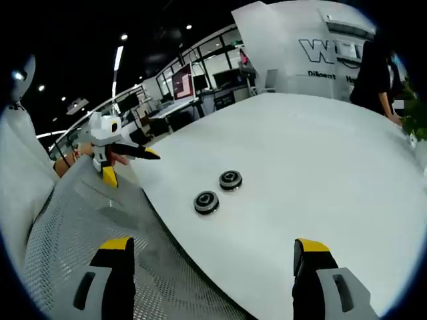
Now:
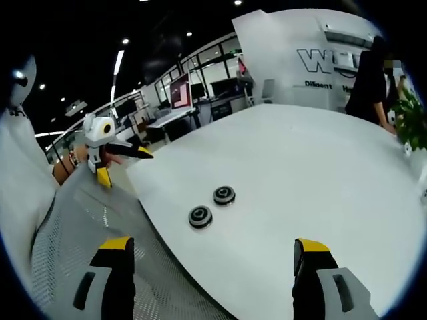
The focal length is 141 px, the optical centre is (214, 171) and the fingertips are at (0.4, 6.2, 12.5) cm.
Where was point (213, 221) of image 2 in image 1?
[219, 206]
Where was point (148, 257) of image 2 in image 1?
[151, 247]
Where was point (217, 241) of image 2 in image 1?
[224, 228]
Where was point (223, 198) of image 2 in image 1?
[230, 182]
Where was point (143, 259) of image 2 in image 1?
[146, 248]
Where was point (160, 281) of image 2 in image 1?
[164, 272]
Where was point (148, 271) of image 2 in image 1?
[151, 262]
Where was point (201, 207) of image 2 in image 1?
[207, 192]
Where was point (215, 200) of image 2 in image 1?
[221, 184]
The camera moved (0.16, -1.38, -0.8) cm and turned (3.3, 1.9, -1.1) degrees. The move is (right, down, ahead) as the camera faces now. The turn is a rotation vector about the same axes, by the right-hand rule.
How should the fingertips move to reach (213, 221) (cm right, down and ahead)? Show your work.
In image 1: (219, 206)
Lens distortion: small
Without the rotation = (219, 206) rotated by (-3.3, -1.9, 1.1) degrees = (214, 215)
Shift in y = 215 - 221 = -6 px, too small to triangulate
Estimated depth ≈ 24.2 cm
Right of the camera ≈ -0.3 cm
Down from the camera ≈ 8.8 cm
Offset = (right, down, depth) - fingertips = (-0.3, 8.8, 24.2) - (0.4, 6.2, 12.5) = (-0.7, 2.6, 11.7) cm
Between the fingers? no
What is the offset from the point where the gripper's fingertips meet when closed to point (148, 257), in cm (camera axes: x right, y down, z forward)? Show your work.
In image 1: (151, 247)
Lens distortion: too large to triangulate
Estimated depth ≈ 19.0 cm
Right of the camera ≈ -11.4 cm
Down from the camera ≈ 14.7 cm
Offset = (right, down, depth) - fingertips = (-11.4, 14.7, 19.0) - (0.4, 6.2, 12.5) = (-11.8, 8.5, 6.5) cm
Between the fingers? no
